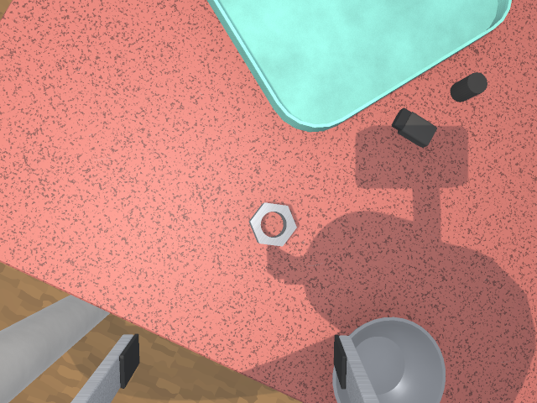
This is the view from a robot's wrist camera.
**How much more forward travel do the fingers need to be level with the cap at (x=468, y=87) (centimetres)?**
~28.9 cm

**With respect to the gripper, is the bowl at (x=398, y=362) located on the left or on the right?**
right

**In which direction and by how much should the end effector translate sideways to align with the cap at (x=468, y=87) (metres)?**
right by 0.208 m

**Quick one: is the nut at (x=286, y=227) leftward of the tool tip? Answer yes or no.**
no

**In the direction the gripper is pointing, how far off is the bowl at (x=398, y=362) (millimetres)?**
~263 mm

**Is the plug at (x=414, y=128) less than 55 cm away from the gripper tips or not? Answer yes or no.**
yes

